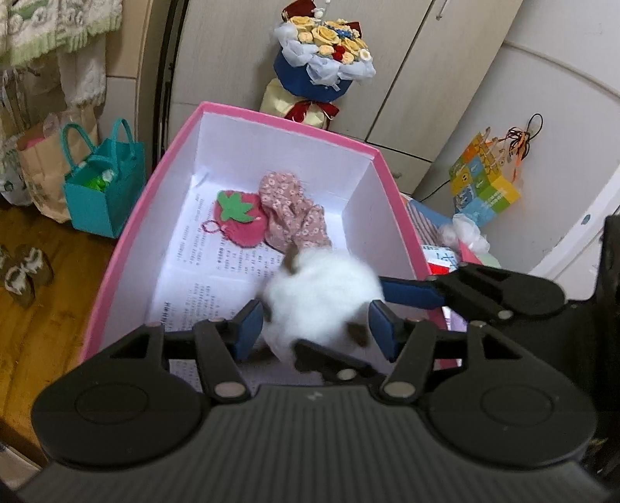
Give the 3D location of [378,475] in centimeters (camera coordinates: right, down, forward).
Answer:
(1.1, 3.9, 3.5)

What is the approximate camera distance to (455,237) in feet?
1.371

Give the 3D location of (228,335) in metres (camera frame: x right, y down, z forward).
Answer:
(-0.032, 0.037, 0.103)

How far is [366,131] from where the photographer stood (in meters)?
1.011

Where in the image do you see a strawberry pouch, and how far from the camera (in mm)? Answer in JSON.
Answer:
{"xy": [238, 223], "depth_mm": 279}

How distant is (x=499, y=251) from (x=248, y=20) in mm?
1032

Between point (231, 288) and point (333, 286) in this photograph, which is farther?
point (231, 288)

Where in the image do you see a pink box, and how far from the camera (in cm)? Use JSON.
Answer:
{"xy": [128, 240], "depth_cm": 14.3}

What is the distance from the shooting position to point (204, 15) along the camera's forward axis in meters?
0.610

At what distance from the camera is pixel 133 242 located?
15.1 centimetres

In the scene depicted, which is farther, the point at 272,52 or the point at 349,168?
the point at 272,52

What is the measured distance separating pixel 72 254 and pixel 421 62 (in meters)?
1.473

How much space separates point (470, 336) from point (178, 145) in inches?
9.27

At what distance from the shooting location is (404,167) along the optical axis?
1161 mm

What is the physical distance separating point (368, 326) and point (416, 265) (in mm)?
91

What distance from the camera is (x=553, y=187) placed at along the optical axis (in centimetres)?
59.9

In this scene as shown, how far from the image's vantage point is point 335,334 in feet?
0.474

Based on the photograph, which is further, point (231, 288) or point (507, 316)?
point (231, 288)

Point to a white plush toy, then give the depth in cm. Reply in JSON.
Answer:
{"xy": [322, 294], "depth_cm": 15.4}

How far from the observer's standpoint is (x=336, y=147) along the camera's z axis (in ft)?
1.031
